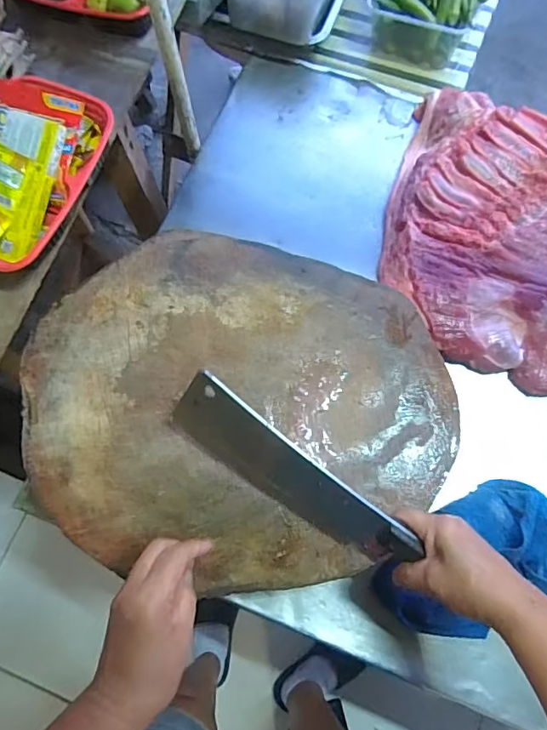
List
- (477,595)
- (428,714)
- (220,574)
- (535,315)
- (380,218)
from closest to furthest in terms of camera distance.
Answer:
(477,595)
(220,574)
(535,315)
(380,218)
(428,714)

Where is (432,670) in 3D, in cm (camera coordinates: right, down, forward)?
(18.1, 34.8, 55.1)

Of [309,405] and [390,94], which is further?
[390,94]

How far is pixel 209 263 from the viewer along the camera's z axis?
1.891 feet

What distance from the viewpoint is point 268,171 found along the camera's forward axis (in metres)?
0.72

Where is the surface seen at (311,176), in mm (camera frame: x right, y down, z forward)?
(56, -274, 713)

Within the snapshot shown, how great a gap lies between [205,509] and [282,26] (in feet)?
2.26

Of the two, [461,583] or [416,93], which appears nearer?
[461,583]

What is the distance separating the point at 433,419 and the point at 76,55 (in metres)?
0.61

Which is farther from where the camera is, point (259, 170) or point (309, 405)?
point (259, 170)

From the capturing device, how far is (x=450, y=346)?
61.9 cm

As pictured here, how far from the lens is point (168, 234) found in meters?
0.59

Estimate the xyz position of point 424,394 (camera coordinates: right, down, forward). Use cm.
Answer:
(16.8, 3.3, 54.1)

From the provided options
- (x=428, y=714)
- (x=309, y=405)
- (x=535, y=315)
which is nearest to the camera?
(x=309, y=405)

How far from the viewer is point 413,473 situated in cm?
51.7

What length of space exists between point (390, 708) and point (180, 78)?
1.30m

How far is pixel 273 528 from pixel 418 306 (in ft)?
1.09

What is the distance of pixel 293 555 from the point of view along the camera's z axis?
1.611 ft

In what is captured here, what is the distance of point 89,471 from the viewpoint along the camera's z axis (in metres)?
0.51

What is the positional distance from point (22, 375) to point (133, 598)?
288mm

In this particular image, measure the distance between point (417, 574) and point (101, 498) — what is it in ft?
1.04

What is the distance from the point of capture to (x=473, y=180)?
660 millimetres

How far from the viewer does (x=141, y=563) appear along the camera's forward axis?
1.300 feet
